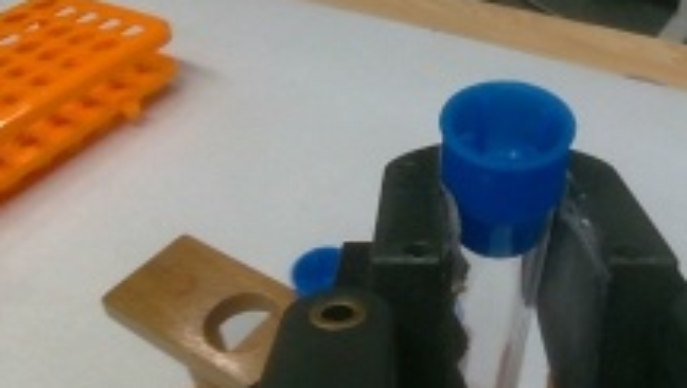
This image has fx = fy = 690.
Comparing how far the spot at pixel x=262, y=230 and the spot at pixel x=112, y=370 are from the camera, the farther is the spot at pixel x=262, y=230.
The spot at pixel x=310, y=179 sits 39.7 cm from the camera.
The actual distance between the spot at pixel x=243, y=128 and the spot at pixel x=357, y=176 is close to 9.2 cm.
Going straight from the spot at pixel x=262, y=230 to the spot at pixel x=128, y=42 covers 16.4 cm.
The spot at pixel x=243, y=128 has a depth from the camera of 44.3 cm.
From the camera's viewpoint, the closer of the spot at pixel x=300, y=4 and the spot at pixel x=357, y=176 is the spot at pixel x=357, y=176.
